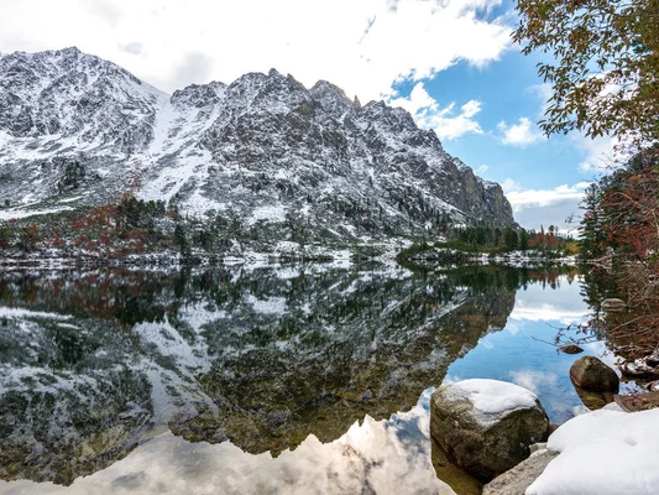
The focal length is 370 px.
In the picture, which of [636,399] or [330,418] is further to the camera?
[330,418]

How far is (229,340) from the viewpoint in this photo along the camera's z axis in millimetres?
26344

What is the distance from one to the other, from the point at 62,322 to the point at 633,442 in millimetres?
39455

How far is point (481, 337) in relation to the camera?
86.3 ft

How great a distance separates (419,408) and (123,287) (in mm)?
63478

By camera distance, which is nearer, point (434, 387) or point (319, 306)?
point (434, 387)

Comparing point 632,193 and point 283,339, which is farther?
point 283,339

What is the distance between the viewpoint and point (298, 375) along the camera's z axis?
1851 cm

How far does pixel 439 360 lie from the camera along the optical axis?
20638 mm

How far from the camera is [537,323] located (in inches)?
1260

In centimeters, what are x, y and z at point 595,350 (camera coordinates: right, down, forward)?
(1631, 633, 2211)

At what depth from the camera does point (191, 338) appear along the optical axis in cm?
2725

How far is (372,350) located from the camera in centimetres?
2271

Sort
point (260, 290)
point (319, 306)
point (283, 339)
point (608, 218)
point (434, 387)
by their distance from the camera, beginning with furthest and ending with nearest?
point (260, 290), point (319, 306), point (283, 339), point (434, 387), point (608, 218)

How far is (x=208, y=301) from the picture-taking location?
4807 centimetres

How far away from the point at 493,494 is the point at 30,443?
45.3ft

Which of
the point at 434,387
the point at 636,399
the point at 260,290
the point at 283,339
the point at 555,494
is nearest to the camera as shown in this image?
the point at 555,494

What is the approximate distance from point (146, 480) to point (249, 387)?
7158 mm

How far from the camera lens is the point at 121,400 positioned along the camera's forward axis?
15724mm

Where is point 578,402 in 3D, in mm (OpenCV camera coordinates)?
(9860, 6151, 14318)

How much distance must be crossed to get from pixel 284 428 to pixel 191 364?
1013 centimetres

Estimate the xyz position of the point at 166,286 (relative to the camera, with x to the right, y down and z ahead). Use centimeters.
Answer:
(-2956, 707, 6777)

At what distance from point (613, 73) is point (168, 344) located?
26.7 meters
